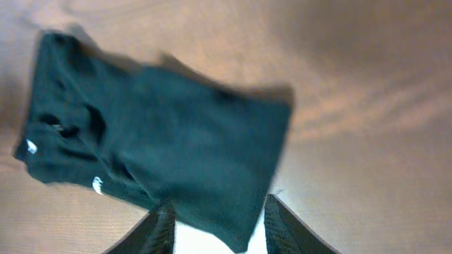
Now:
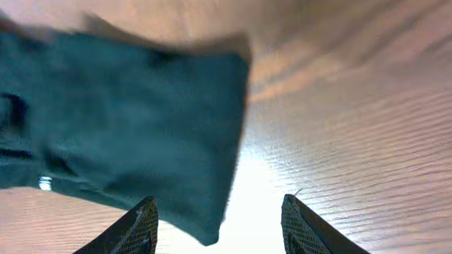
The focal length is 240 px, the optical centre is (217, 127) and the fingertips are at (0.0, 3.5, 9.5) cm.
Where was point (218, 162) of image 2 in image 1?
[258, 185]
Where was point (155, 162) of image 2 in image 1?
[204, 178]
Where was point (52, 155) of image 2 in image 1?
[117, 160]
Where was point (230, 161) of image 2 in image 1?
[266, 185]
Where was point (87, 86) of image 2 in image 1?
[159, 109]
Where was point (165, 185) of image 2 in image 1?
[208, 198]
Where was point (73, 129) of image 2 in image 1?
[140, 141]
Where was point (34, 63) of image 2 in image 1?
[119, 85]
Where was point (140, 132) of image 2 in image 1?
[198, 153]
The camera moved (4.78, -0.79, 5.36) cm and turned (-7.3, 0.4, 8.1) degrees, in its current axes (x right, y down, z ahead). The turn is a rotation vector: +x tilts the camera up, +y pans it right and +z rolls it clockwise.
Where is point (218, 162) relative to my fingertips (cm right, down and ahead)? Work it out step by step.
In image 1: (258, 185)
Lens distortion: small
Corrected for the turn = (258, 185) rotated by (7.3, -0.4, -8.1) degrees = (261, 147)
Shift in x = 261 − 218 = 43 px
Pixels from centre = 261 − 217 = 44 px
Depth = (focal length × move right − pixels from centre × move ahead) ÷ shift = (240 × 4.78 − 44 × 5.36) ÷ 43 = (1147.2 − 235.84) ÷ 43 = 911.36 ÷ 43 = 21.2 cm
Right of the camera = (x − centre x) × depth ÷ focal length = (218 − 217) × 21.2 ÷ 240 = 0.1 cm
Down from the camera = (y − centre y) × depth ÷ focal length = (162 − 127) × 21.2 ÷ 240 = 3.1 cm
Offset = (right, down, depth) − fingertips = (0.1, 3.1, 21.2) − (0.0, 3.5, 9.5) = (0.1, -0.4, 11.7) cm
Between the fingers? no
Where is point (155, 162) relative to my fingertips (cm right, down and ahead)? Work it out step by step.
In image 1: (204, 178)
Lens distortion: small
Corrected for the turn = (204, 178) rotated by (7.3, -0.4, -8.1) degrees = (208, 148)
Shift in x = 208 − 155 = 53 px
Pixels from centre = 208 − 217 = -9 px
Depth = (focal length × move right − pixels from centre × move ahead) ÷ shift = (240 × 4.78 − (-9) × 5.36) ÷ 53 = (1147.2 − (-48.24)) ÷ 53 = 1195.44 ÷ 53 = 22.6 cm
Right of the camera = (x − centre x) × depth ÷ focal length = (155 − 217) × 22.6 ÷ 240 = -5.8 cm
Down from the camera = (y − centre y) × depth ÷ focal length = (162 − 127) × 22.6 ÷ 240 = 3.3 cm
Offset = (right, down, depth) − fingertips = (-5.8, 3.3, 22.6) − (0.0, 3.5, 9.5) = (-5.8, -0.2, 13.1) cm
Between the fingers? no
